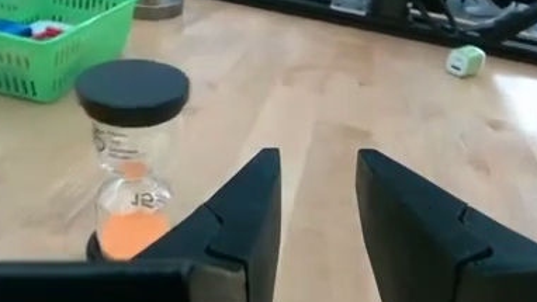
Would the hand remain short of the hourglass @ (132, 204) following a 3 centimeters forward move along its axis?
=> yes
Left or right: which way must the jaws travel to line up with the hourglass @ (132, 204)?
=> left
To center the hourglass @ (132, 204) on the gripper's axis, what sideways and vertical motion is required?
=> left by 7.1 centimeters / down by 5.9 centimeters
